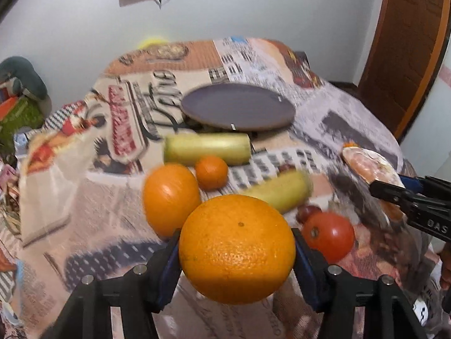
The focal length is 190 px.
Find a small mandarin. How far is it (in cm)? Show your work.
Position in the image: (211, 172)
Endpoints: (208, 156), (216, 190)
Span in the image = sqrt((216 - 208)^2 + (190 - 156)^2) = 35 px
Real span: about 3.8 cm
Distance from the camera = focal length * real span / span in the image = 190 * 3.8 / 35 = 20.6 cm
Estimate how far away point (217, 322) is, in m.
0.119
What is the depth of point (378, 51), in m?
1.246
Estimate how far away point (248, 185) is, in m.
0.216
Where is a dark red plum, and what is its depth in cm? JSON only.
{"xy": [308, 212], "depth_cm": 18.1}
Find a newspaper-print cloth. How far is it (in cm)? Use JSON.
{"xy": [90, 218], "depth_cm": 16.5}
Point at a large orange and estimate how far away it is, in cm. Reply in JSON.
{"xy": [237, 249], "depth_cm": 7.6}
